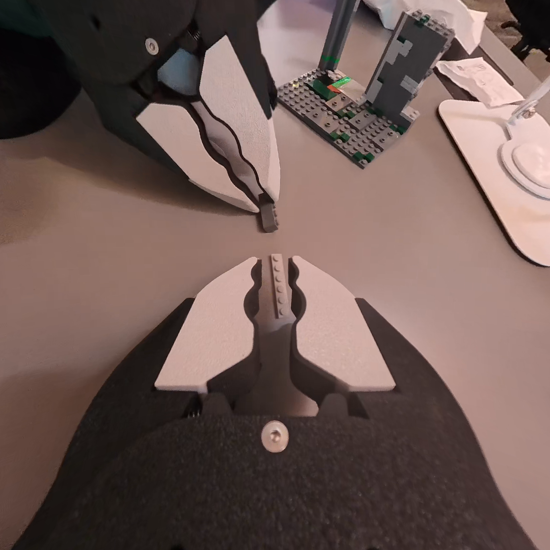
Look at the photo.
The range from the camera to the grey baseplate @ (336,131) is 23.3 cm.
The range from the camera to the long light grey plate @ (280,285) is 16.7 cm.
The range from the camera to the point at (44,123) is 18.4 cm.
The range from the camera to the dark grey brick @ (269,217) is 17.9 cm.
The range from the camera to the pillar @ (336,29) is 23.6 cm.
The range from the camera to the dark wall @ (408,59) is 21.2 cm.
